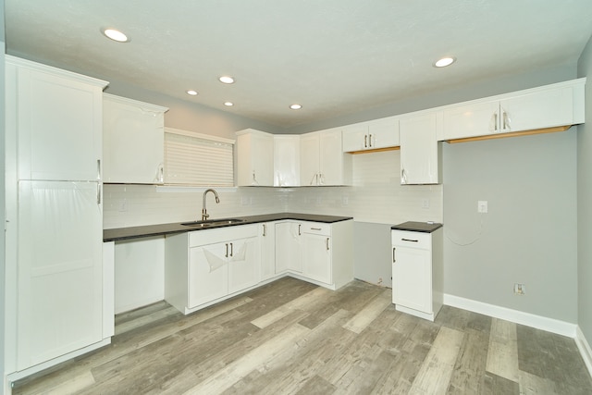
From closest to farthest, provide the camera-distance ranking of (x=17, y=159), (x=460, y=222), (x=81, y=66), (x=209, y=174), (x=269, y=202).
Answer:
1. (x=17, y=159)
2. (x=81, y=66)
3. (x=460, y=222)
4. (x=209, y=174)
5. (x=269, y=202)

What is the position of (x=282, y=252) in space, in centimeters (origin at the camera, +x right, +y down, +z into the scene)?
(-20, 83, 396)

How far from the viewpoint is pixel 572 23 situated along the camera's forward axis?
6.13 ft

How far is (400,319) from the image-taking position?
9.18 feet

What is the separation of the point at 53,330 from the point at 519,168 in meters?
4.44

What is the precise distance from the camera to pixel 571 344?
2.32 meters

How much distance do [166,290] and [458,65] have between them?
4.03m

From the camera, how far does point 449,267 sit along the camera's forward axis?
3.14 meters

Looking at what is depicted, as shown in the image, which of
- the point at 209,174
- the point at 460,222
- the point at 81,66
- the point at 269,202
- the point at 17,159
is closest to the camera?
the point at 17,159

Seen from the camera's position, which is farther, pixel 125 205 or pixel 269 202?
pixel 269 202

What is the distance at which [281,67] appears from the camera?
251 centimetres

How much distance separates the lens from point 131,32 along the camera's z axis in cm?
196

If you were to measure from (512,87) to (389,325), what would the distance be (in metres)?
2.77

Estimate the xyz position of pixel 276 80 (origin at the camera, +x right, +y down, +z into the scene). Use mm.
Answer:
(-214, -1264, 2803)

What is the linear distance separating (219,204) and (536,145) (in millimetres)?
3800

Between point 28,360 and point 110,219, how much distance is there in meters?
1.29

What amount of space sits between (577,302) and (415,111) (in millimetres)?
2472

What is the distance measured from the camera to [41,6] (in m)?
1.71

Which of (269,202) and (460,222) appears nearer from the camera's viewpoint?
(460,222)

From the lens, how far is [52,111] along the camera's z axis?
1972 millimetres

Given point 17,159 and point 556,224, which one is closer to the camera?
point 17,159

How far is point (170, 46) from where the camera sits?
215 cm

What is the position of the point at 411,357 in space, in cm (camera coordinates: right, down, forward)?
(96, 133, 216)
